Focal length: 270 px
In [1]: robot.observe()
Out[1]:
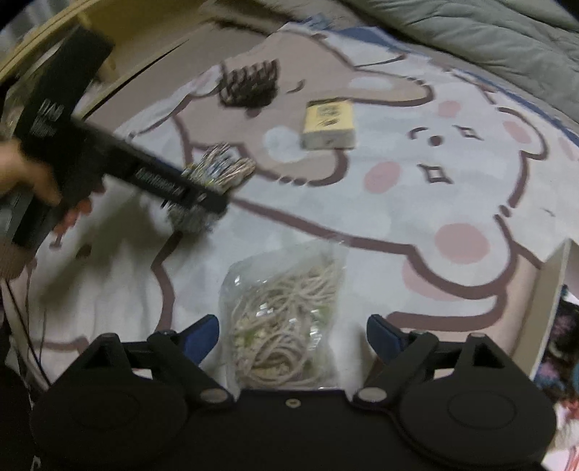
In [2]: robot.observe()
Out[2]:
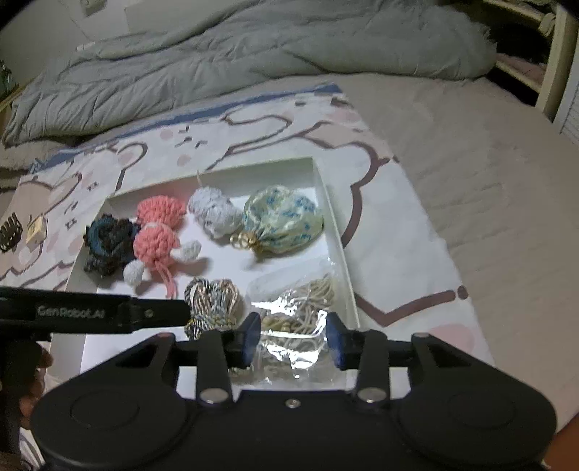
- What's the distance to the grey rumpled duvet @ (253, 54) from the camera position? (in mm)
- Around 606mm.
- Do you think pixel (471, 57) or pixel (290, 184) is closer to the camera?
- Pixel (290, 184).
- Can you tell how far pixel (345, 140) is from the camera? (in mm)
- Around 395mm.
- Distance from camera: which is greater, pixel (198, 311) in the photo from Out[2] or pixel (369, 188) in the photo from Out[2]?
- Pixel (369, 188) in the photo from Out[2].
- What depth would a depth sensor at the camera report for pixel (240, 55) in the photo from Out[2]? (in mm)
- Around 606mm.
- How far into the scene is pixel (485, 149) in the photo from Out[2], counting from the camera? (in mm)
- Around 410mm.
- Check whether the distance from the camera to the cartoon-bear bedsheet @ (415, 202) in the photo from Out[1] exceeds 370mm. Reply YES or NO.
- NO.
